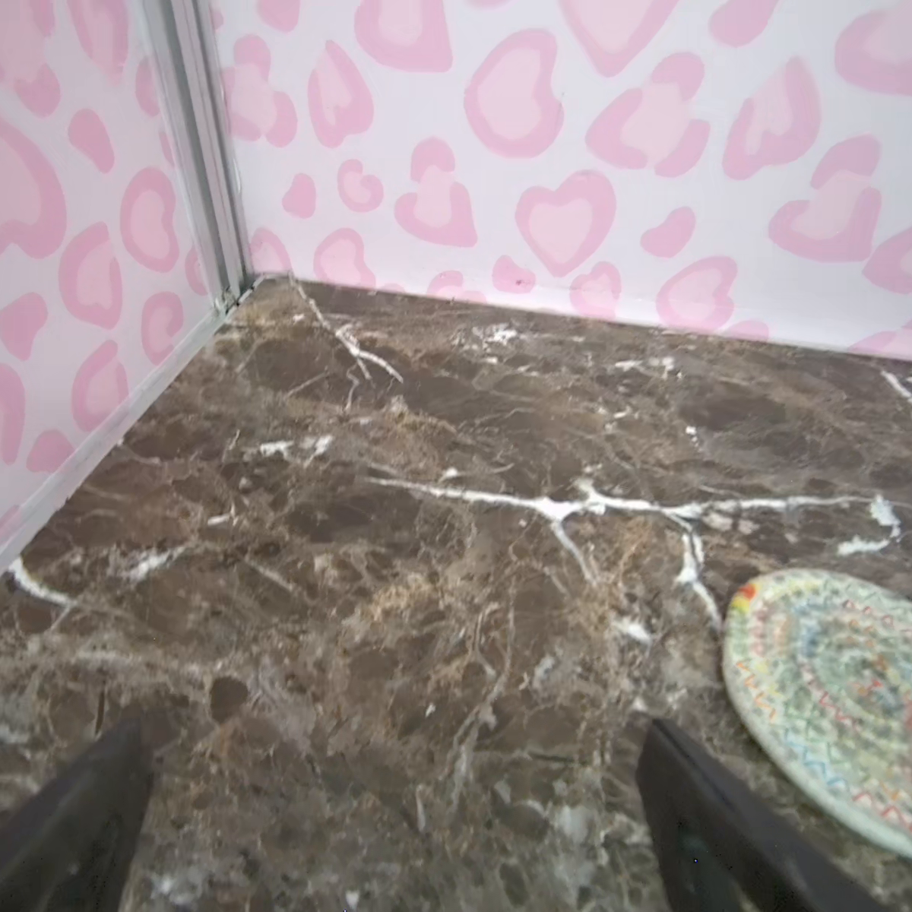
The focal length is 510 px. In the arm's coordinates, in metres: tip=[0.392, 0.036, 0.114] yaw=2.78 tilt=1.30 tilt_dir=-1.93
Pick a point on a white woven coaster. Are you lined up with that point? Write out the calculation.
White woven coaster: pixel (888, 714)
Where the gripper would land if lowered vertically: (382, 884)
Error right in the image ~ 0.191 m
Error up in the image ~ 0.046 m
Image right, in the arm's axes = (cos(yaw), sin(yaw)) = (cos(2.78), sin(2.78)) = (-0.935, 0.354)
Image up, in the arm's axes = (-sin(yaw), cos(yaw)) = (-0.354, -0.935)
Move = error right * image right + error up * image up = 0.191 * (-0.935, 0.354) + 0.046 * (-0.354, -0.935) = (-0.195, 0.025) m
Target = tip + move = (0.392, 0.036) + (-0.195, 0.025) = (0.197, 0.061) m
Distance to move = sqrt((-0.195)**2 + 0.025**2) = 0.197 m
Lined up (within 0.02 m)? 0.197 >= 0.02, so no
